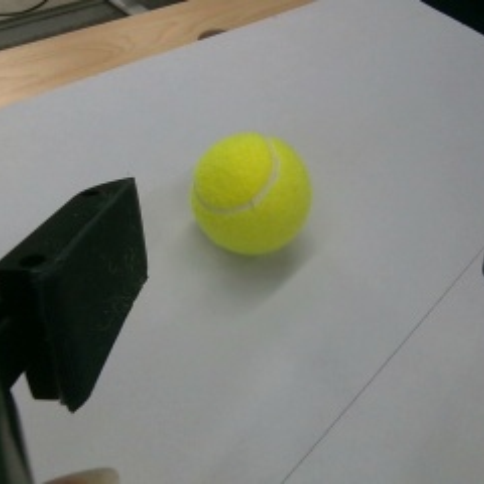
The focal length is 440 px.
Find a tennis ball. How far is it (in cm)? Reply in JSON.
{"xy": [251, 192], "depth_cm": 21.3}
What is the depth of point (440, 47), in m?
0.468
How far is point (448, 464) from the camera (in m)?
0.204
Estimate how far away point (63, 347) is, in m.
0.072
